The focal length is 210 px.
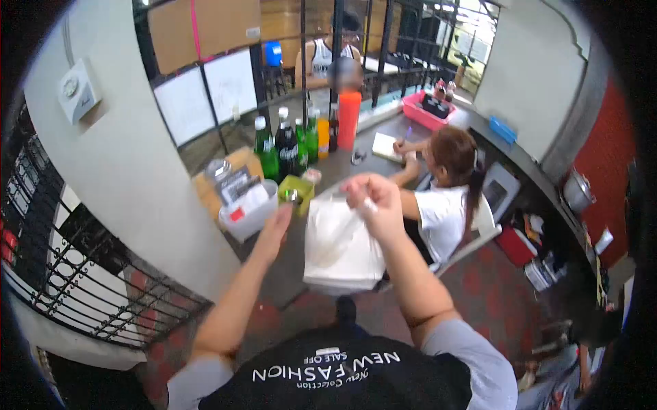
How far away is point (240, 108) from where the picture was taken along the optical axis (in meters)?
0.590

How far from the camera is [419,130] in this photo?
120.1 cm

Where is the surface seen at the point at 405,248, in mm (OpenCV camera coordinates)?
(124, 56, 291)

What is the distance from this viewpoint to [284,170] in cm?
69.9

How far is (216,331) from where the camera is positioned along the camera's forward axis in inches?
11.47

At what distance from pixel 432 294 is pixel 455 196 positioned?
484mm

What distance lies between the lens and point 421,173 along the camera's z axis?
85.7 cm

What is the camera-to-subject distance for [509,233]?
4.296 feet

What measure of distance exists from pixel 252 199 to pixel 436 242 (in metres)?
0.703

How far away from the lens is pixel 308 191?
2.335 ft

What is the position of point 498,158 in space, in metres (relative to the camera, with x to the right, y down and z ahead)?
(1.439, -0.431, 1.215)

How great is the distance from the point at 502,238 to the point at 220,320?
6.949ft

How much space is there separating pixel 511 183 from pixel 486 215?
2.980ft

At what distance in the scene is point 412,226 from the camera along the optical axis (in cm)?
82.8

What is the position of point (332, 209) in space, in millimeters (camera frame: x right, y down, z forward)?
(20, -3, 375)

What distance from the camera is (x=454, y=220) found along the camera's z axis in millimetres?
663
